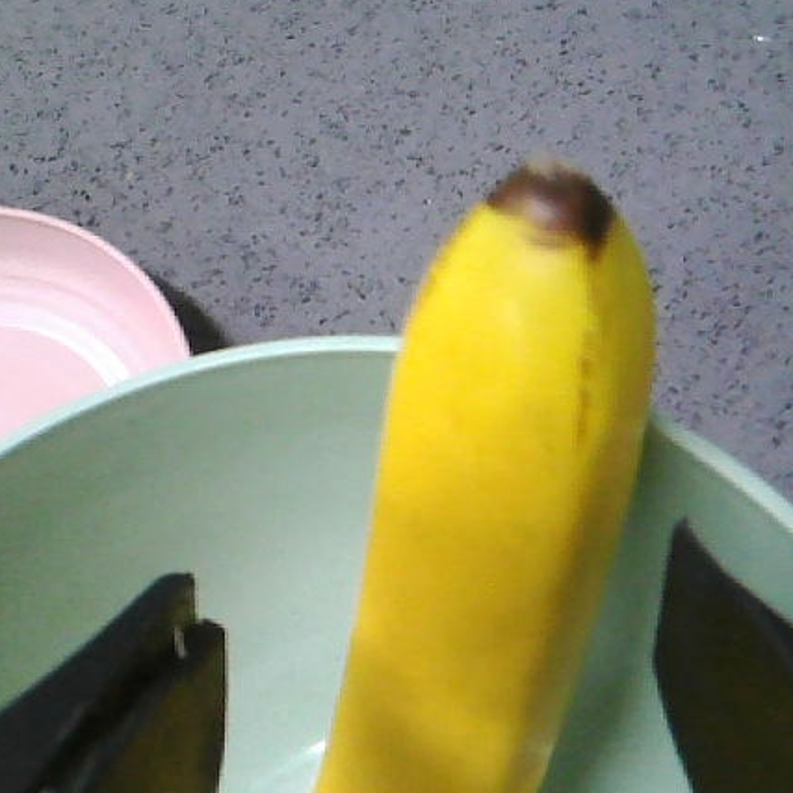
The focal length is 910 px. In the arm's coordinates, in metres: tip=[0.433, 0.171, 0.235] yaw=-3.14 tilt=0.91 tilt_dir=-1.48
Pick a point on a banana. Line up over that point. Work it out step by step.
Banana: at (522, 372)
Where the gripper would land: (452, 667)
Offset right in the image ≈ 0.013 m
Offset up in the image ≈ 0.027 m
Image right, in the arm's axes = (cos(yaw), sin(yaw)) = (cos(-3.14), sin(-3.14)) = (-1.000, -0.002)
Image up, in the arm's axes = (-sin(yaw), cos(yaw)) = (0.002, -1.000)
Move = offset right · image right + offset up · image up = 0.013 · (-1.000, -0.002) + 0.027 · (0.002, -1.000) = (-0.013, -0.027) m
Target = tip + move = (0.433, 0.171) + (-0.013, -0.027) = (0.420, 0.144) m
Distance to move = √((-0.013)² + (-0.027)²) = 0.030 m
Already lined up (within 0.02 m)? 0.030 ≥ 0.02, so no
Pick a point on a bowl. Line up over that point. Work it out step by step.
Bowl: at (225, 465)
Where the gripper would land: (452, 667)
Offset right in the image ≈ -0.045 m
Offset up in the image ≈ 0.047 m
Image right, in the arm's axes = (cos(yaw), sin(yaw)) = (cos(-3.14), sin(-3.14)) = (-1.000, -0.002)
Image up, in the arm's axes = (-sin(yaw), cos(yaw)) = (0.002, -1.000)
Move = offset right · image right + offset up · image up = -0.045 · (-1.000, -0.002) + 0.047 · (0.002, -1.000) = (0.045, -0.047) m
Target = tip + move = (0.433, 0.171) + (0.045, -0.047) = (0.478, 0.124) m
Distance to move = √(0.045² + (-0.047)²) = 0.065 m
Already lined up (within 0.02 m)? 0.065 ≥ 0.02, so no
